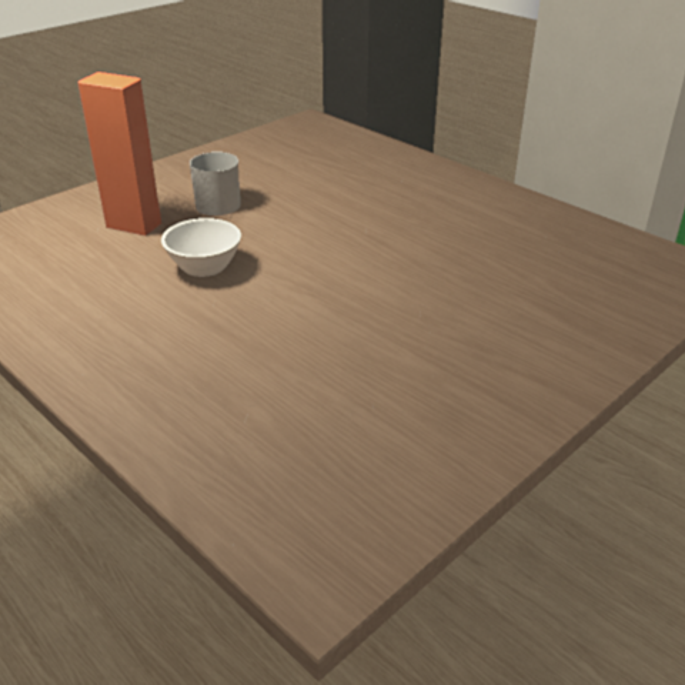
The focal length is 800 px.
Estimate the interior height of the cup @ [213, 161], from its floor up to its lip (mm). ~73 mm
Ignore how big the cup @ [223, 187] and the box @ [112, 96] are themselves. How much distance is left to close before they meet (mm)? ~66 mm
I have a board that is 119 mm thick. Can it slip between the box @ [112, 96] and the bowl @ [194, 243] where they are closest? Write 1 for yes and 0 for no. 0
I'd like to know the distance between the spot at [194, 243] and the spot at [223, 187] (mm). ~134 mm
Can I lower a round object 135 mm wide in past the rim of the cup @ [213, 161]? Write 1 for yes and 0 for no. 0
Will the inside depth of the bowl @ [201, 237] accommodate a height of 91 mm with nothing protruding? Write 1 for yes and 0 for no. 0
